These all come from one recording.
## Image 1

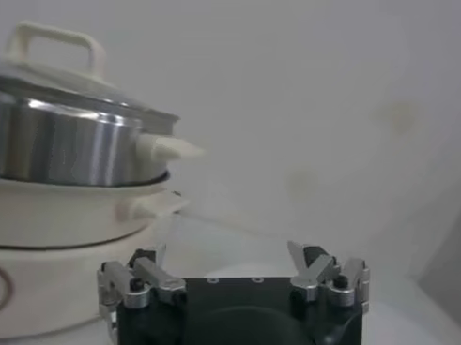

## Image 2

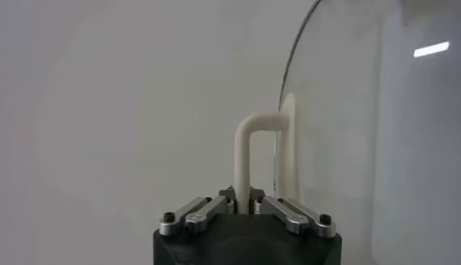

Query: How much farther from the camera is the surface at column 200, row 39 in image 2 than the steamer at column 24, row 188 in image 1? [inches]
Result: 13.2 inches
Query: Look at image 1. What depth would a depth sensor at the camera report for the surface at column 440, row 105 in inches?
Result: 25.2 inches
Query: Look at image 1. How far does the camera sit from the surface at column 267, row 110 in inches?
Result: 26.3 inches
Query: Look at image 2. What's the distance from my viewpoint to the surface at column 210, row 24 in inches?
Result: 21.8 inches
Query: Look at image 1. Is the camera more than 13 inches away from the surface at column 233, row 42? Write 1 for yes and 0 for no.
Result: 1
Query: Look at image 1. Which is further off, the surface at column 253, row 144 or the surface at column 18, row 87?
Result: the surface at column 253, row 144
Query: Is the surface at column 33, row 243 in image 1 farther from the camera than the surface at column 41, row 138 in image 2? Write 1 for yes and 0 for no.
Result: 0
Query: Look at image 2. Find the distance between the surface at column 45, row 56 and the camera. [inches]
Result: 22.0 inches
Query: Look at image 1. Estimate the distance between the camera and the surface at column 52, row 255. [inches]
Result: 9.7 inches
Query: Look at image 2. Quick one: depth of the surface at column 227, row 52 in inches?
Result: 21.8 inches
